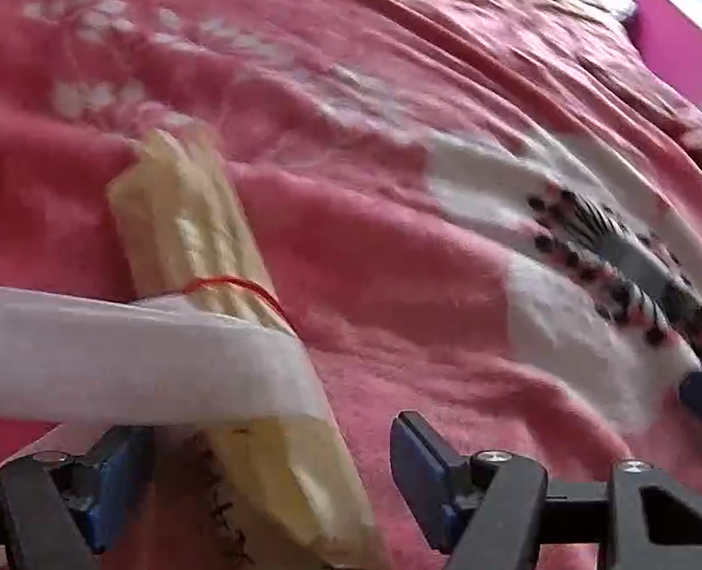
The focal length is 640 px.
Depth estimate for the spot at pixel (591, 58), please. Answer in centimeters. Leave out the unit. 53.8
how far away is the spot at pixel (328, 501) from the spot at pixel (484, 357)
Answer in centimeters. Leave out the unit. 11.9
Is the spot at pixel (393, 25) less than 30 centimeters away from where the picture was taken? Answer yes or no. no
